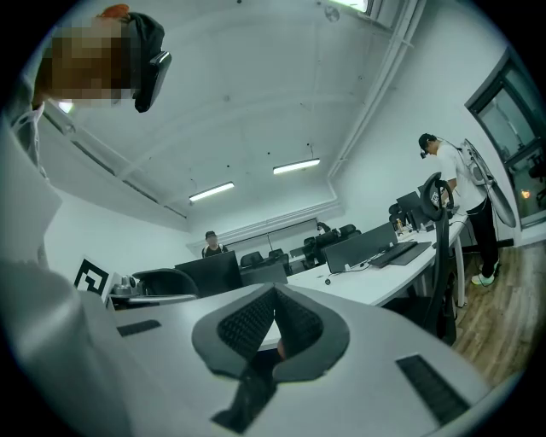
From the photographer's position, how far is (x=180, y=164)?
2494 mm

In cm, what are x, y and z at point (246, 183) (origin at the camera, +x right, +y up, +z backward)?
(-89.1, 110.8, -386.5)

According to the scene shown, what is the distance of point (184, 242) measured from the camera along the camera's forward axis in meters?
3.640

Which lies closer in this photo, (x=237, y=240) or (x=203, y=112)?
(x=203, y=112)

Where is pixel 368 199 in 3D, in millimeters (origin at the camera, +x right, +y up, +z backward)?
(2326, 482, -2757)

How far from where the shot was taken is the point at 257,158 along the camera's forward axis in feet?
10.183

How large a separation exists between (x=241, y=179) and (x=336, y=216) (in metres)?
3.309

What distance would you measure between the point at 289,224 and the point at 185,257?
3.505 metres

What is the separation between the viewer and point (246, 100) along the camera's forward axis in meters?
1.708

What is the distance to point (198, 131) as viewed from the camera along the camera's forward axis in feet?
6.421

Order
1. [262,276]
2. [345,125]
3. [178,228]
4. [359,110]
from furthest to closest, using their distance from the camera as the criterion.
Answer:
[178,228] > [345,125] > [359,110] > [262,276]

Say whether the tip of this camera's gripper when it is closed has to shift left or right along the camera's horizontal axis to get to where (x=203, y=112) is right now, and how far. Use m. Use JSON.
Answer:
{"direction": "left", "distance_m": 1.218}

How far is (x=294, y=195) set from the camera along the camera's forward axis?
13.108ft

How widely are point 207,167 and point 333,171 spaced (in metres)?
3.630

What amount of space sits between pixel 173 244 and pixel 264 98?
13.739 ft

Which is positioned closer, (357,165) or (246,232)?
(357,165)

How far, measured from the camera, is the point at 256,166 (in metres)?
3.341

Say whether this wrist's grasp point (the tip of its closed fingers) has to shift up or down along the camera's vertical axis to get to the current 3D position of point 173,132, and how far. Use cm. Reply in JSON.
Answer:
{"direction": "up", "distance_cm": 166.4}

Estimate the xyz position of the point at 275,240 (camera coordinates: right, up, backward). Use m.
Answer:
(0.039, -0.732, -4.330)

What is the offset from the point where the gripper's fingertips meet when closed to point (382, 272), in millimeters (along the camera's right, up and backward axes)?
(694, -291, -538)

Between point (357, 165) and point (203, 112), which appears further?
point (357, 165)

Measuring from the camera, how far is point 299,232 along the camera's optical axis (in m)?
4.343

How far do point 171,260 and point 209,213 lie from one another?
72.79 inches

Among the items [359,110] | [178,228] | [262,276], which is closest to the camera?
[262,276]

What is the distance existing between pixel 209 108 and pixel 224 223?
3045 millimetres

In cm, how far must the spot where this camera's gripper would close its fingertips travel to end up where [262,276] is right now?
101.6

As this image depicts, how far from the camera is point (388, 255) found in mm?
746
